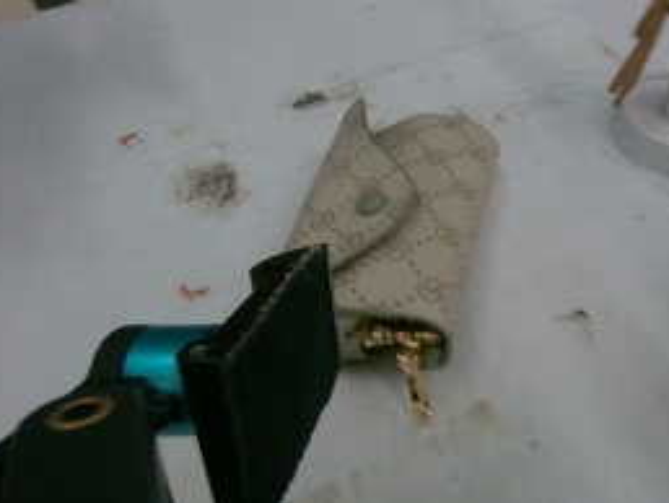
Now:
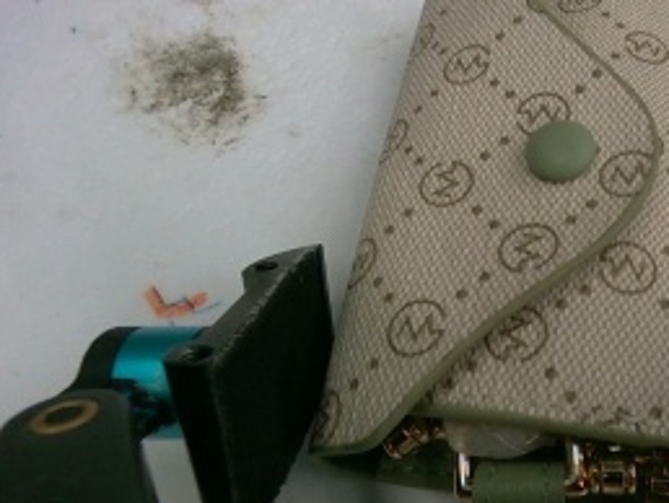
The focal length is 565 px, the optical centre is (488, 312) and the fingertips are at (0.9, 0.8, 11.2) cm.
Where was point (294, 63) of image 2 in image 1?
[266, 174]
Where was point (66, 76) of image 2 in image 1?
[143, 186]
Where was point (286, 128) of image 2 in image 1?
[259, 207]
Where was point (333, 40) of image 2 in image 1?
[288, 162]
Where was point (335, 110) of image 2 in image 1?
[287, 197]
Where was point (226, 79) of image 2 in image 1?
[229, 184]
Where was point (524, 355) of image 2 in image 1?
[344, 284]
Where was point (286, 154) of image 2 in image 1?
[258, 220]
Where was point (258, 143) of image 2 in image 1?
[243, 215]
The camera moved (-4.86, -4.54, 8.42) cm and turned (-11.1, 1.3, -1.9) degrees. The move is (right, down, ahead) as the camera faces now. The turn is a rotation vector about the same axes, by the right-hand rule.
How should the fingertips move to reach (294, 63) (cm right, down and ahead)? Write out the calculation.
Match in image 1: (266, 174)
Lens distortion: small
Corrected for the turn = (266, 174) rotated by (11.1, -1.3, 1.9) degrees = (241, 40)
Parallax in x = 241 - 294 = -53 px
Pixels from centre = 241 - 488 = -247 px
Depth = (focal length * move right - pixels from centre * move ahead) / parallax = (565 * (-4.86) - (-247) * 8.42) / (-53) = (-2745.9 - (-2079.74)) / (-53) = -666.16 / (-53) = 12.6 cm
Right of the camera = (x - centre x) * depth / focal length = (294 - 488) * 12.6 / 565 = -4.3 cm
Down from the camera = (y - centre y) * depth / focal length = (63 - 312) * 12.6 / 565 = -5.6 cm
Offset = (right, down, depth) - fingertips = (-4.3, -5.6, 12.6) - (0.9, 0.8, 11.2) = (-5.2, -6.4, 1.4) cm
Between the fingers? no
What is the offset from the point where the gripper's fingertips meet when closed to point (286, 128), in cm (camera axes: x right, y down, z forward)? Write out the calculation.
Match in image 1: (259, 207)
Lens distortion: small
Corrected for the turn = (259, 207) rotated by (11.1, -1.3, 1.9) degrees = (236, 78)
Parallax in x = 236 - 286 = -50 px
Pixels from centre = 236 - 488 = -252 px
Depth = (focal length * move right - pixels from centre * move ahead) / parallax = (565 * (-4.86) - (-252) * 8.42) / (-50) = (-2745.9 - (-2121.84)) / (-50) = -624.06 / (-50) = 12.5 cm
Right of the camera = (x - centre x) * depth / focal length = (286 - 488) * 12.5 / 565 = -4.5 cm
Down from the camera = (y - centre y) * depth / focal length = (128 - 312) * 12.5 / 565 = -4.1 cm
Offset = (right, down, depth) - fingertips = (-4.5, -4.1, 12.5) - (0.9, 0.8, 11.2) = (-5.4, -4.9, 1.3) cm
Between the fingers? no
